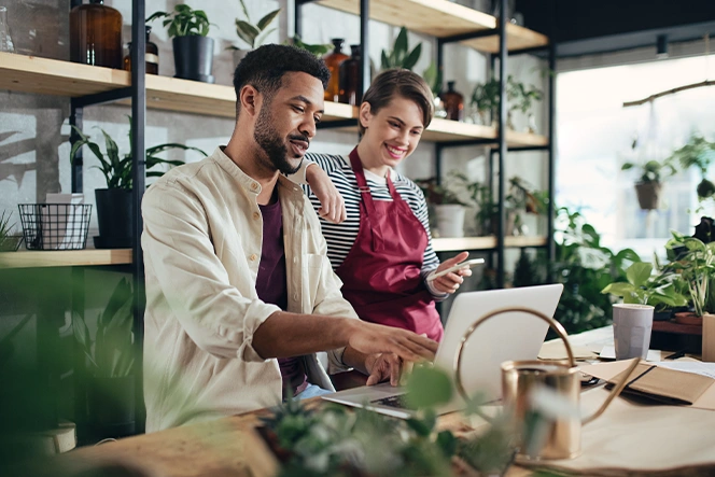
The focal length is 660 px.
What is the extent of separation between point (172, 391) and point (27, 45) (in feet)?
7.19

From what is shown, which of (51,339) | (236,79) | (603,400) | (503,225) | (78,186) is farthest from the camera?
(503,225)

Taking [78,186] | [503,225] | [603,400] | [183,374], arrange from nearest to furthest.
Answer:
1. [603,400]
2. [183,374]
3. [78,186]
4. [503,225]

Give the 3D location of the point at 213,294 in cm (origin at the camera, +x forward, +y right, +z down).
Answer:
(126, -27, 11)

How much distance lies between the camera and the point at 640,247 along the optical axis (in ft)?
13.6

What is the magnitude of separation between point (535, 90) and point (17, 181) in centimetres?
286

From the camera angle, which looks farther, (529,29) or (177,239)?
(529,29)

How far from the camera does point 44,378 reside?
24 centimetres

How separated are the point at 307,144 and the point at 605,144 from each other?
10.1ft

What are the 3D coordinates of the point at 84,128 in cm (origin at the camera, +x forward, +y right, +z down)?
(230, -95, -38)

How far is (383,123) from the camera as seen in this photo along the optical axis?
2289 mm

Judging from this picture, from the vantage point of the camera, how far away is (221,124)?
2.77 meters

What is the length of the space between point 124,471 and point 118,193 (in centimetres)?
194

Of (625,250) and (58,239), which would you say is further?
(625,250)

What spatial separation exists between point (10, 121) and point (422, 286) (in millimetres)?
1464

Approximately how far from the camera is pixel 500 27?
11.8 feet

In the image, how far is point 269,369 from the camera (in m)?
1.44

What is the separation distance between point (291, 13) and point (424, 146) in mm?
1162

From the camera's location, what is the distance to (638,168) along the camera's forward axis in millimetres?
4098

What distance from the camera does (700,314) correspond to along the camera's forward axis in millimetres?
1750

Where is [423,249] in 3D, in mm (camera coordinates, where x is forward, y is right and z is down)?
(2369, 238, 39)

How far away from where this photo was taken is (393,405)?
3.57ft

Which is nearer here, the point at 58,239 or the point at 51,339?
the point at 51,339
